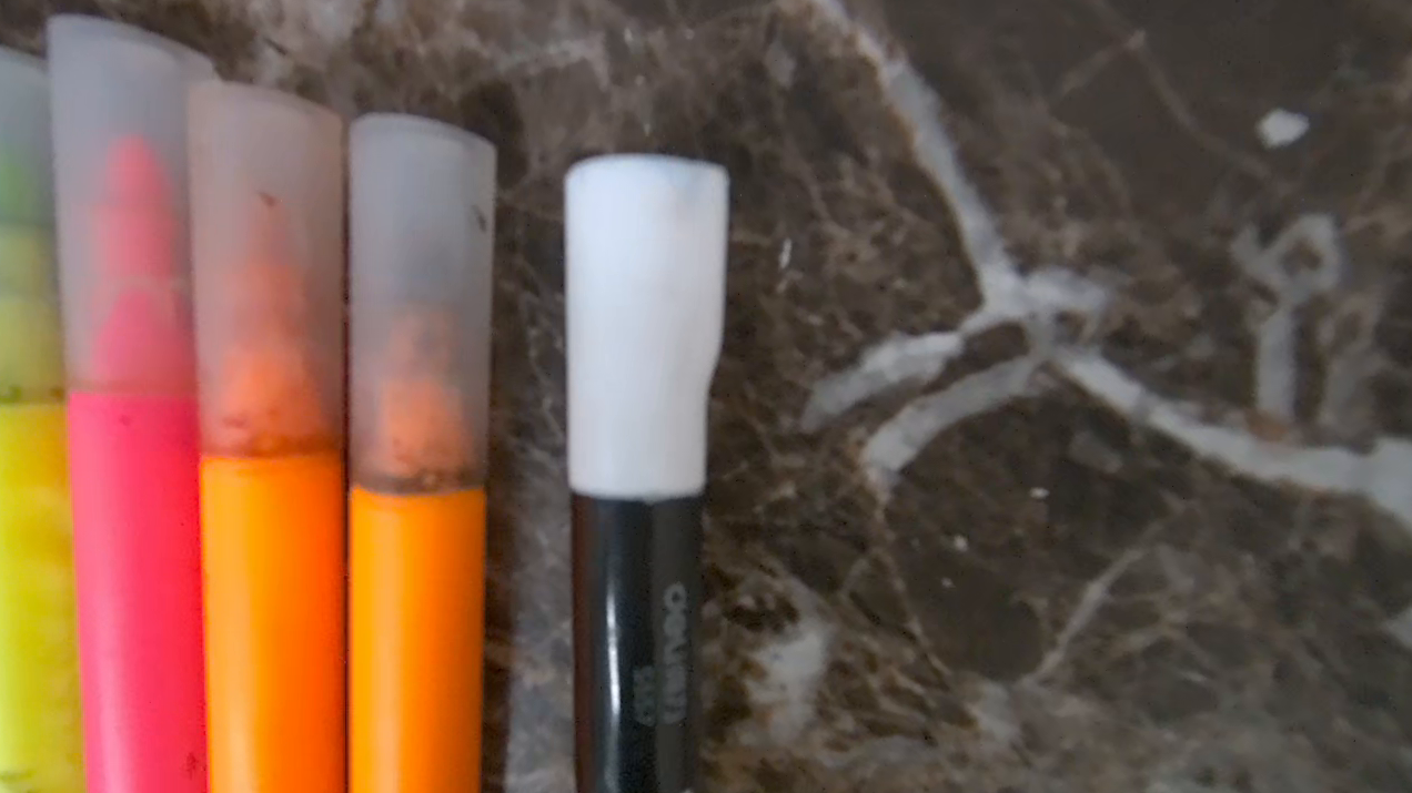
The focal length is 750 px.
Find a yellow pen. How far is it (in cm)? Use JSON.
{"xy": [20, 679], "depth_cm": 8.8}
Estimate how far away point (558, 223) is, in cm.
8.8
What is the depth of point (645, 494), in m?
0.075
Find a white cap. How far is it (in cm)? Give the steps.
Pixel: (645, 332)
Edge pixels: (566, 328), (723, 328)
Span in pixels = 723 - 566 = 157 px
Actual span ≈ 1.6 cm
Depth = focal length × actual span / span in pixels = 750 × 1.6 / 157 = 7.6 cm
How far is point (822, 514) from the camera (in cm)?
9.0
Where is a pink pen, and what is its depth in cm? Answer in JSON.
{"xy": [141, 679], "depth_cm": 8.8}
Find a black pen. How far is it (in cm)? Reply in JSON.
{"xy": [635, 679], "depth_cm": 7.7}
